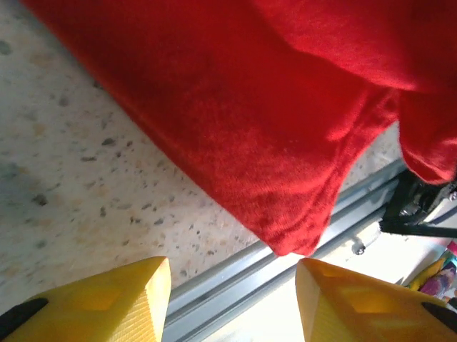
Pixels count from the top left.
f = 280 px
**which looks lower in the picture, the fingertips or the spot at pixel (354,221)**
the fingertips

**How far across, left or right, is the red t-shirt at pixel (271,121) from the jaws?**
1.2 centimeters right

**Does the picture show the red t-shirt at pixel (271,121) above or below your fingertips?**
above

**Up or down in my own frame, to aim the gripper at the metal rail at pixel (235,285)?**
down

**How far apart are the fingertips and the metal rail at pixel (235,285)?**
6.1 centimeters

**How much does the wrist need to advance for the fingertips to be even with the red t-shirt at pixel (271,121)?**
2.0 centimeters

